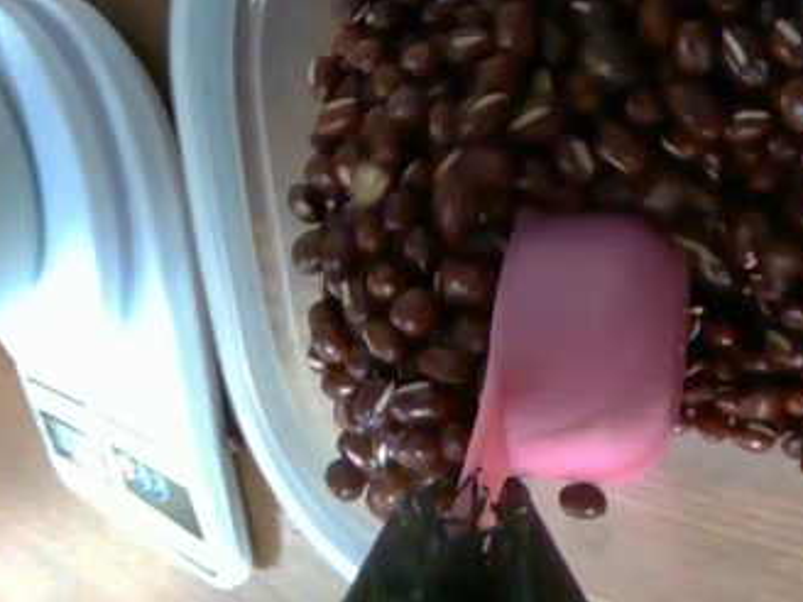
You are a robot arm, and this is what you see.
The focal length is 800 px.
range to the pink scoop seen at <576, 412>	3.9 in.
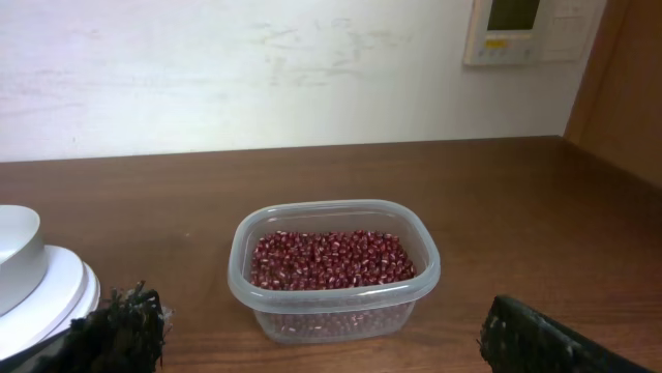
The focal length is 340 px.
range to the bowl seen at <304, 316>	9.5 in.
